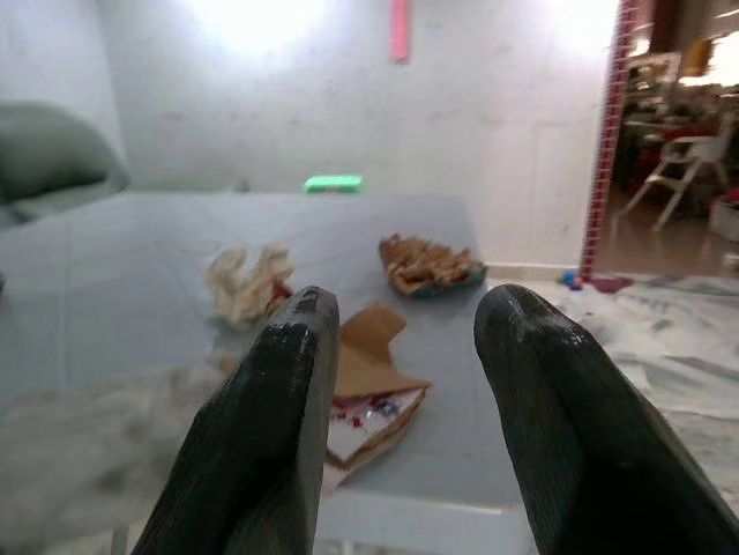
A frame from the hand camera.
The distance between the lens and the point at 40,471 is 27cm.
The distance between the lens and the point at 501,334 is 9cm.
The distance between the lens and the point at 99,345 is 41cm.
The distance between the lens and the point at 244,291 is 44cm.
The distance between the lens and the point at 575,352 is 7cm.
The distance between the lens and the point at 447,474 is 27cm.
